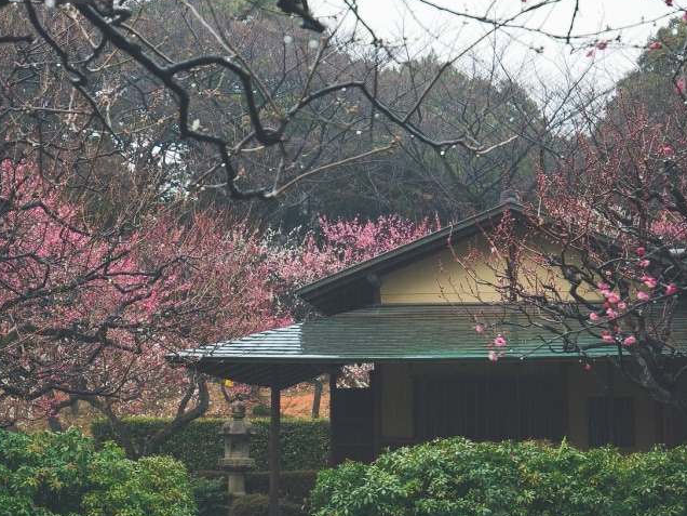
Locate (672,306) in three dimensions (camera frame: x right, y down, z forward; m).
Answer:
(2.85, 0.43, 9.08)

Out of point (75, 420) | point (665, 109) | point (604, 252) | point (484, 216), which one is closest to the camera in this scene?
point (604, 252)

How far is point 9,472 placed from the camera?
8.85 m

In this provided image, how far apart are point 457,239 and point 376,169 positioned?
1639cm

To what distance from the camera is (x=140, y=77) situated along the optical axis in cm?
3015

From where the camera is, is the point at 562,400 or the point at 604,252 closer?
the point at 604,252

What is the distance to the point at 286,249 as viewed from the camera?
97.2 feet

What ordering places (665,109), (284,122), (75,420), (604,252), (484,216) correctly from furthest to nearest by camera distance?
(75,420) > (665,109) > (484,216) > (604,252) > (284,122)

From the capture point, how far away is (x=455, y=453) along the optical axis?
9774 millimetres

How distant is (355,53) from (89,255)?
60.7 ft

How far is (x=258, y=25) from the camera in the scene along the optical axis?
32358mm

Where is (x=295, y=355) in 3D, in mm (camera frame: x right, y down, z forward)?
(-660, 1331, 14054)

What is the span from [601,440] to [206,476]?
943cm

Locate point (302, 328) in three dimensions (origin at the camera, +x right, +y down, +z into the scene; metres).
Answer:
(-0.64, 1.10, 16.11)

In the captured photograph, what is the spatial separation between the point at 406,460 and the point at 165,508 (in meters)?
2.30

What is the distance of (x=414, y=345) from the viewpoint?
575 inches

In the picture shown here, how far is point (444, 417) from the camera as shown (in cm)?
1609

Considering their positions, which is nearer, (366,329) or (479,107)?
(366,329)

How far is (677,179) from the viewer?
10969mm

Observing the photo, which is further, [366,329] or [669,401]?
[366,329]

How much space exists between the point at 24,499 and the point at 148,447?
38.9ft

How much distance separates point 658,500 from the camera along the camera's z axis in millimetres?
9102

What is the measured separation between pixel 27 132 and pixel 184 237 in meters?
7.18
